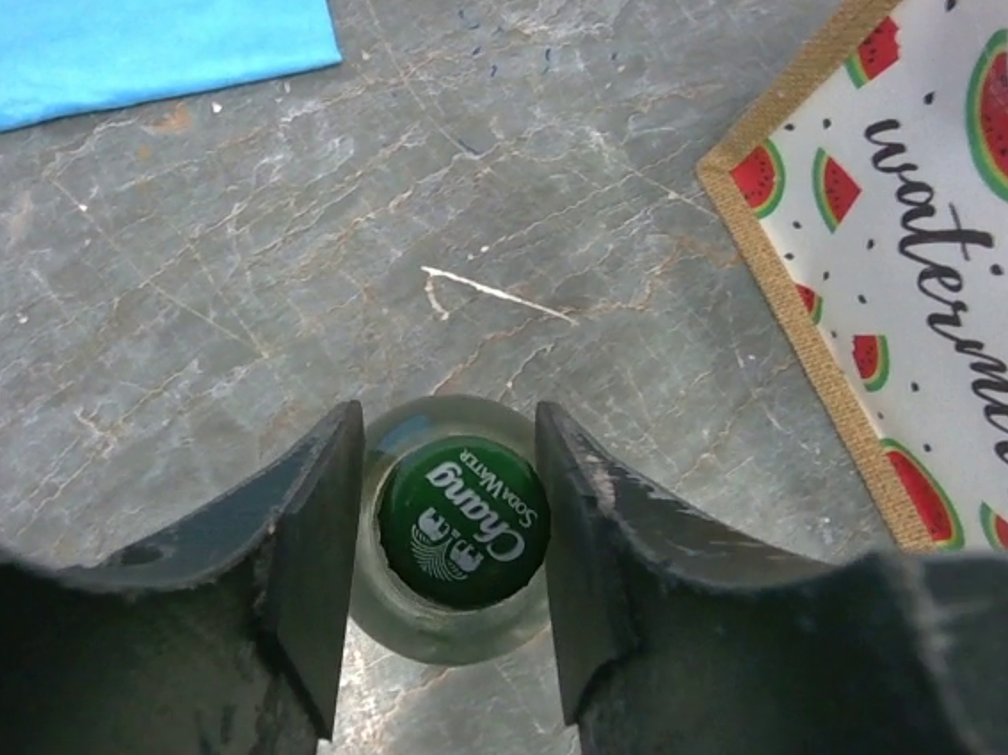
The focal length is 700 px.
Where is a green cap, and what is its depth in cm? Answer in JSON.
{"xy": [466, 514], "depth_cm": 11.1}
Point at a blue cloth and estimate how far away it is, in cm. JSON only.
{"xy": [31, 13], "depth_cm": 31.0}
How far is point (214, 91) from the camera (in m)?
0.31
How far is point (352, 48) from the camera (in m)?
0.32
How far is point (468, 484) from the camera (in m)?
0.11
